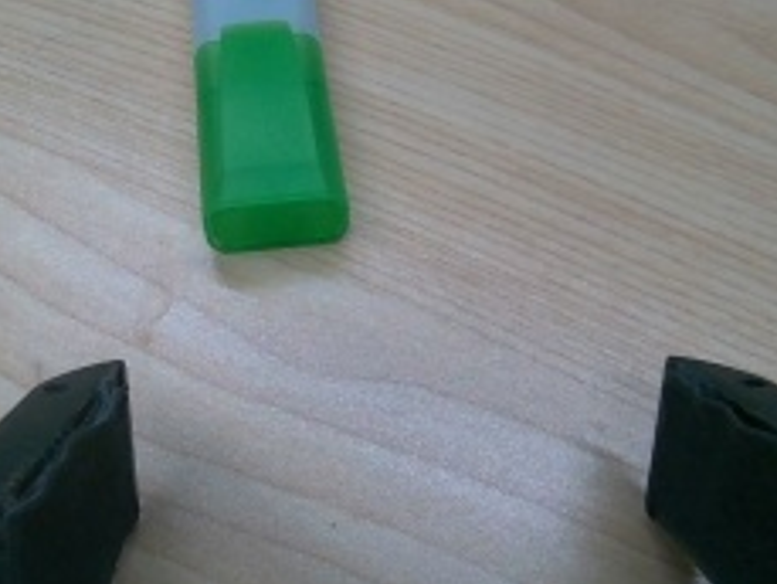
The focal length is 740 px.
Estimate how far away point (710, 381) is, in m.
0.08
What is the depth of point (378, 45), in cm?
15.6
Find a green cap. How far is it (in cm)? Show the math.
Pixel: (273, 154)
Edges: (202, 139), (330, 130)
Apparent span = √((330 - 202)² + (139 - 130)²) = 128 px
Physical span ≈ 2.2 cm
Distance from the camera = focal length · physical span / apparent span = 740 · 2.2 / 128 = 12.7 cm
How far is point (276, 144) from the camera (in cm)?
12.4
